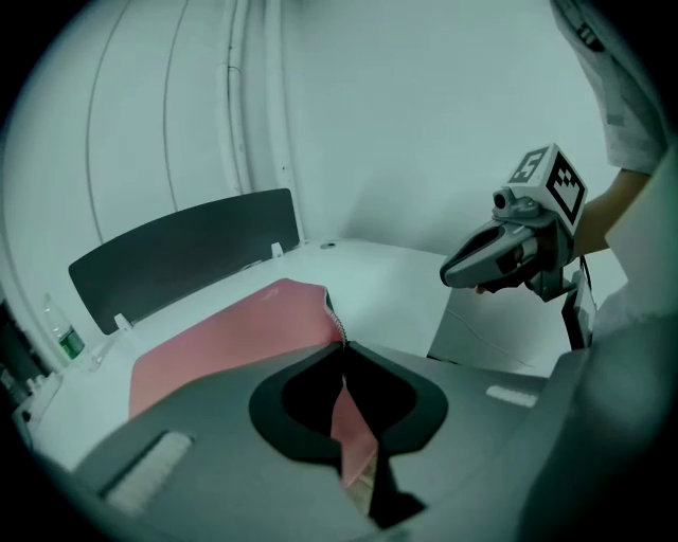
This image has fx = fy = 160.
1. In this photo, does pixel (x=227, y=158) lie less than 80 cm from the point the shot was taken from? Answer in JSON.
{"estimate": true}
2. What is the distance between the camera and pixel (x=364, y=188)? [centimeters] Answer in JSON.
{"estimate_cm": 62.0}
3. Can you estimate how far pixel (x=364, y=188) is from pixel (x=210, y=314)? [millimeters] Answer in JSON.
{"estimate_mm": 678}
